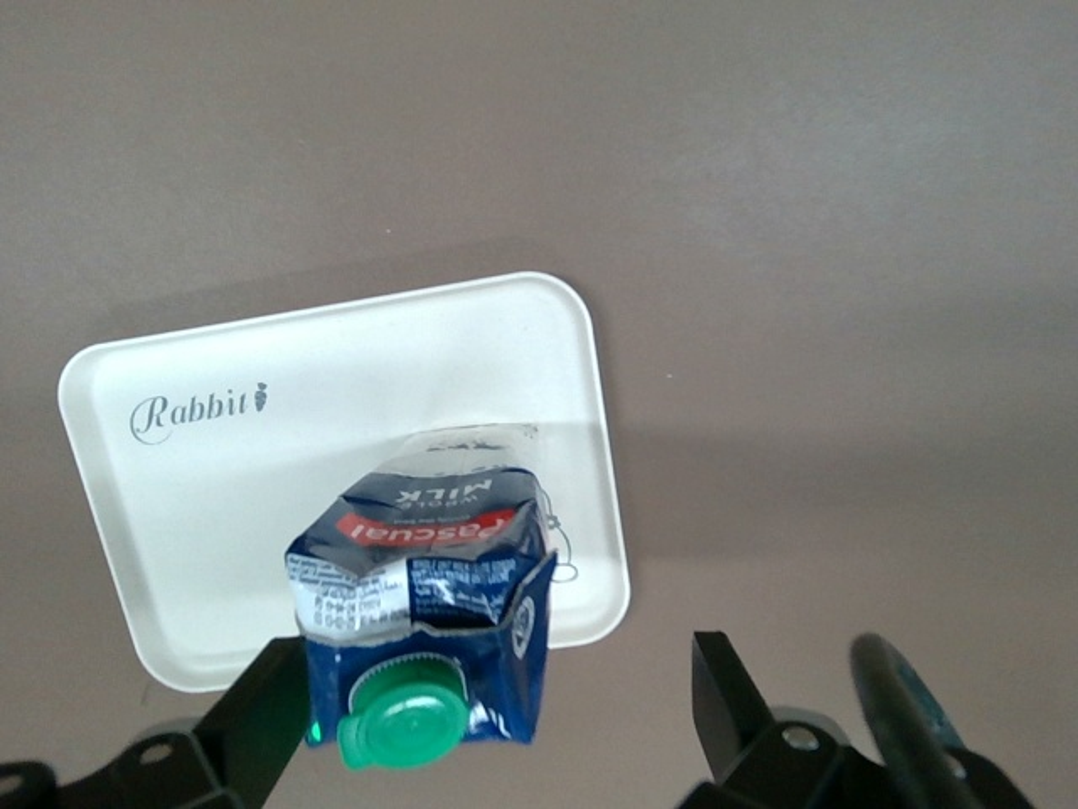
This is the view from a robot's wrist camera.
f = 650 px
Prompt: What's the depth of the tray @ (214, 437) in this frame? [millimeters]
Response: About 373 mm.

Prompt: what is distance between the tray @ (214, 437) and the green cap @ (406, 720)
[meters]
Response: roughly 0.265 m

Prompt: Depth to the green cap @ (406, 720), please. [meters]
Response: About 0.167 m from the camera.

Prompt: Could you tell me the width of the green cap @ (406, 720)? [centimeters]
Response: 3.0 cm

